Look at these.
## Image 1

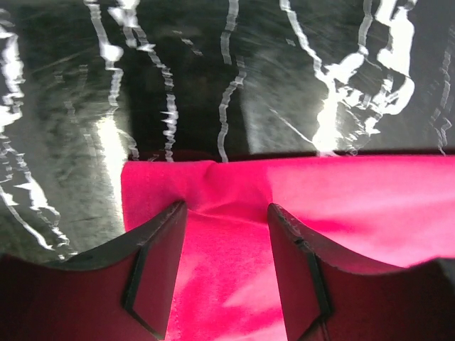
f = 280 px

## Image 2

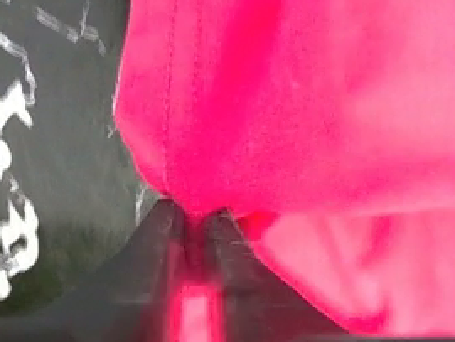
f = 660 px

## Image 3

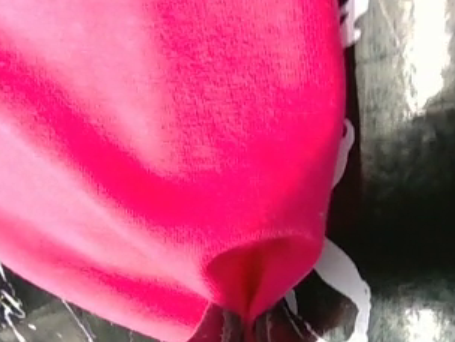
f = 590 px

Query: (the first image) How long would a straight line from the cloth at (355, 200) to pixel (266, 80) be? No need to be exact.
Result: The distance separating the cloth at (355, 200) and pixel (266, 80) is roughly 9 centimeters.
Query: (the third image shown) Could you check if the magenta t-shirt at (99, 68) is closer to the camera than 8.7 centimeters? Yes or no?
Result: No.
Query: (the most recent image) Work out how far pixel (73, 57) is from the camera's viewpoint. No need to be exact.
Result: Pixel (73, 57) has a depth from the camera of 14 centimeters.
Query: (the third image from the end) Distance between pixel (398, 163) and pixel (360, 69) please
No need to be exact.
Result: The distance separating pixel (398, 163) and pixel (360, 69) is roughly 6 centimeters.
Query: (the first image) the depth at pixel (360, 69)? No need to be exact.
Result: The distance from the camera to pixel (360, 69) comes out to 14 centimeters.
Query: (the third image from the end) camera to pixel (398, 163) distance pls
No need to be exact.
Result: Pixel (398, 163) lies at roughly 16 centimeters from the camera.
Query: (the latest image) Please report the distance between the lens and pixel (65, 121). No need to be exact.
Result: Pixel (65, 121) appears at a camera distance of 15 centimeters.
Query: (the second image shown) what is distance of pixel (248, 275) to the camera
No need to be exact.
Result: Relative to the camera, pixel (248, 275) sits at a depth of 10 centimeters.
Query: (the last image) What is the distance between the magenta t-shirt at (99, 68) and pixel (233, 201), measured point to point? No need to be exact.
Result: A string stretched from the magenta t-shirt at (99, 68) to pixel (233, 201) would measure 4 centimeters.
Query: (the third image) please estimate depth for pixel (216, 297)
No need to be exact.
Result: The camera is separated from pixel (216, 297) by 13 centimeters.
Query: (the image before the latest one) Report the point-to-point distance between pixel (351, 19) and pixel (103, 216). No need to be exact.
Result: distance from pixel (351, 19) to pixel (103, 216) is roughly 12 centimeters
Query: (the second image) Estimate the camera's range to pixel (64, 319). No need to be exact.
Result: Pixel (64, 319) has a depth from the camera of 8 centimeters.
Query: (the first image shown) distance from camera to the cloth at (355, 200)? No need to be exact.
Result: The camera is separated from the cloth at (355, 200) by 16 centimeters.
